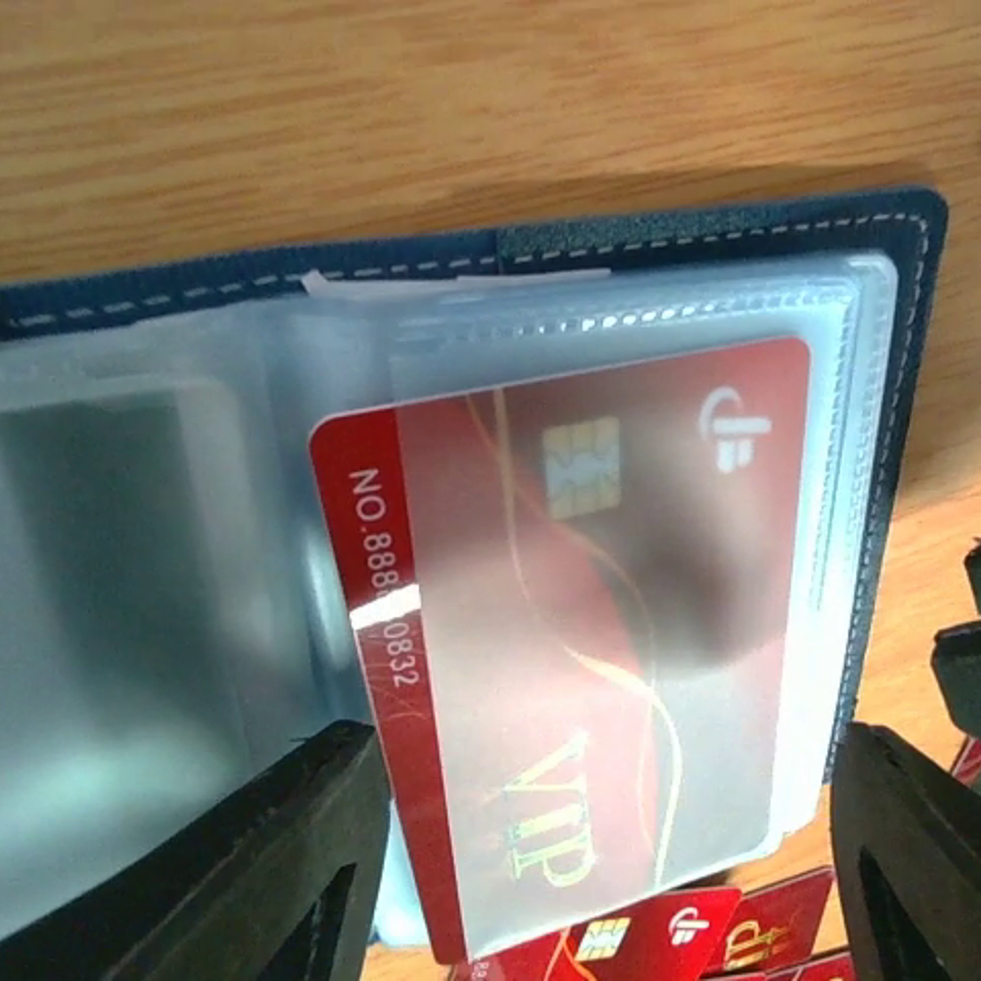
Depth estimate for the red credit card near column 777, row 920, please. No need to be exact.
~7 inches
From what the wrist cam shows, up or down to be dead-on the red VIP card near column 585, row 601?
up
do i go right to grab the red credit card near column 777, row 920?
yes
The red credit card near column 777, row 920 relative to the end effector axis, up/down, as seen from the wrist camera? No need to be exact.
3 inches down
